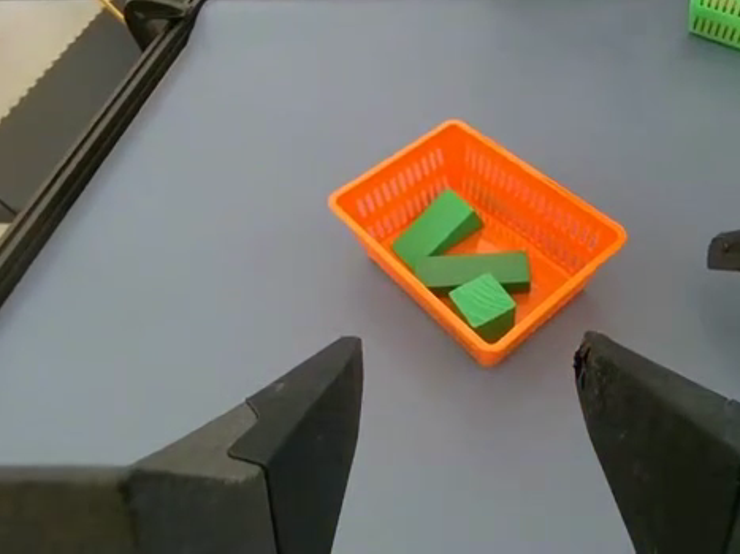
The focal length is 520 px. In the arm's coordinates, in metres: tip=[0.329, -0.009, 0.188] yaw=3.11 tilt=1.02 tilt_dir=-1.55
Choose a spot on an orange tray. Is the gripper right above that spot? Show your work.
Orange tray: at (542, 222)
Going straight down, the gripper lands at: (473, 546)
Gap right in the picture ≈ 0.056 m
Gap up in the picture ≈ 0.183 m
Picture right, in the arm's axes = (cos(yaw), sin(yaw)) = (cos(3.11), sin(3.11)) = (-1.000, 0.032)
Picture up, in the arm's axes = (-sin(yaw), cos(yaw)) = (-0.032, -1.000)
Move = gap right × picture right + gap up × picture up = 0.056 × (-1.000, 0.032) + 0.183 × (-0.032, -1.000) = (-0.062, -0.181) m
Target = tip + move = (0.329, -0.009) + (-0.062, -0.181) = (0.267, -0.190) m
Distance to move = √((-0.062)² + (-0.181)²) = 0.191 m
Lined up (within 0.02 m)? 0.191 ≥ 0.02, so no
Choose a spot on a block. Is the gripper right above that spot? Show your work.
Block: at (447, 222)
Going straight down, the gripper lands at: (473, 546)
Gap right in the picture ≈ -0.006 m
Gap up in the picture ≈ 0.196 m
Picture right, in the arm's axes = (cos(yaw), sin(yaw)) = (cos(3.11), sin(3.11)) = (-1.000, 0.032)
Picture up, in the arm's axes = (-sin(yaw), cos(yaw)) = (-0.032, -1.000)
Move = gap right × picture right + gap up × picture up = -0.006 × (-1.000, 0.032) + 0.196 × (-0.032, -1.000) = (0.000, -0.196) m
Target = tip + move = (0.329, -0.009) + (0.000, -0.196) = (0.329, -0.205) m
Distance to move = √(0.000² + (-0.196)²) = 0.196 m
Lined up (within 0.02 m)? 0.196 ≥ 0.02, so no
